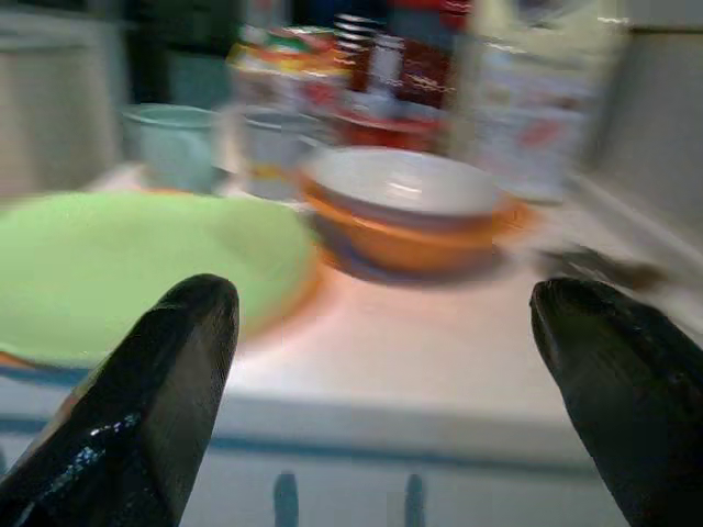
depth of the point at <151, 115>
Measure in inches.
17.3 in

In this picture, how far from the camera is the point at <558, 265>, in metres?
0.378 m

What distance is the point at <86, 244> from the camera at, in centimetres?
32.1 cm

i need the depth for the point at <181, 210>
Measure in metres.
0.378 m

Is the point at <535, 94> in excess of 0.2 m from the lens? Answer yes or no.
yes

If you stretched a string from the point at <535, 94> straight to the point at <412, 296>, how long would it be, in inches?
11.4 in

